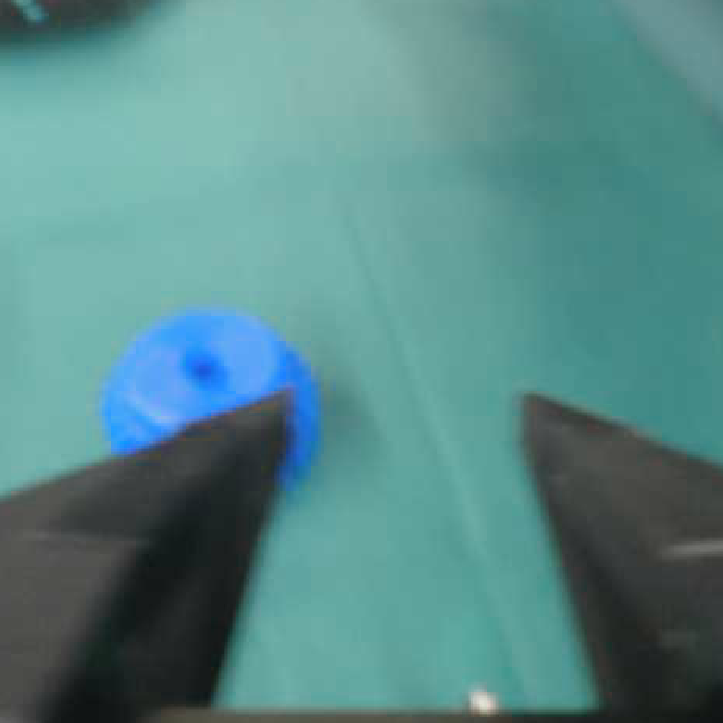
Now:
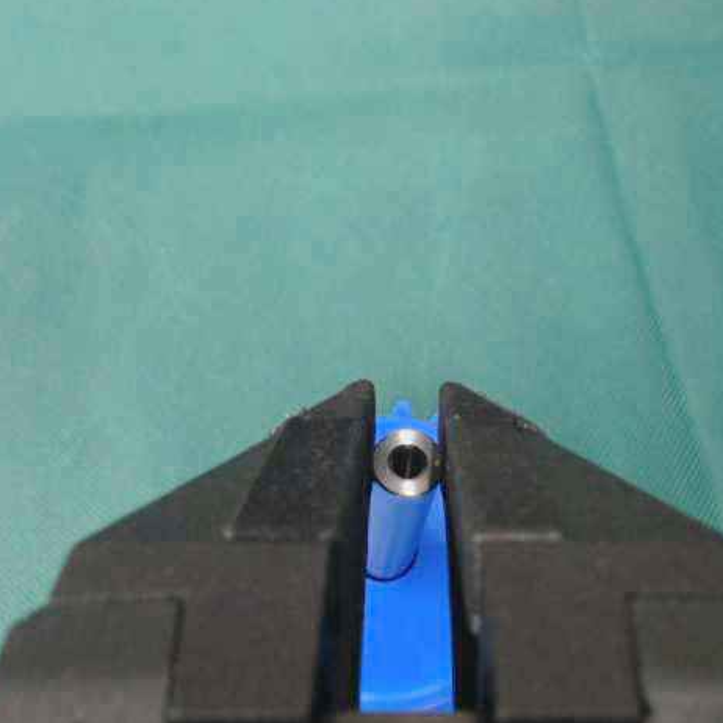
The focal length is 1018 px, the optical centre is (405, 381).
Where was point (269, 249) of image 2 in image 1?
[142, 279]
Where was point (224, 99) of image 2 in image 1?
[111, 207]
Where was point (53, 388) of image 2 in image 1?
[10, 358]
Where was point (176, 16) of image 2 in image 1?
[78, 168]
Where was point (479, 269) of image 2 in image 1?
[271, 278]
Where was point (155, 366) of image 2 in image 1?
[73, 341]
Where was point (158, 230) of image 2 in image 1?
[72, 275]
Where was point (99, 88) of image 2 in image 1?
[31, 208]
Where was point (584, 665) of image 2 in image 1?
on the gripper
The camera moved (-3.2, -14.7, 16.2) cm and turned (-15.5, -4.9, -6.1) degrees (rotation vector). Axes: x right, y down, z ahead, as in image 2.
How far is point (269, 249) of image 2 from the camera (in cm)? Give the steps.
In image 1: (142, 279)
Lens distortion: small
Without the rotation = (142, 279) rotated by (15.5, 4.9, 6.1) degrees = (246, -34)
Disparity in y = -34 - 249 = -283 px
Pixels from centre = -34 - 381 = -415 px
Depth = (focal length * move down - pixels from centre * move ahead) / disparity = (1018 * (-14.7) - (-415) * 16.2) / (-283) = (-14964.6 - (-6723)) / (-283) = -8241.6 / (-283) = 29.1 cm
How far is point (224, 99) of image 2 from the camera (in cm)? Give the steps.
In image 1: (111, 207)
Lens distortion: small
Without the rotation = (111, 207) rotated by (15.5, 4.9, 6.1) degrees = (218, -120)
Disparity in y = -120 - 99 = -219 px
Pixels from centre = -120 - 381 = -501 px
Depth = (focal length * move down - pixels from centre * move ahead) / disparity = (1018 * (-14.7) - (-501) * 16.2) / (-219) = (-14964.6 - (-8116.2)) / (-219) = -6848.4 / (-219) = 31.3 cm
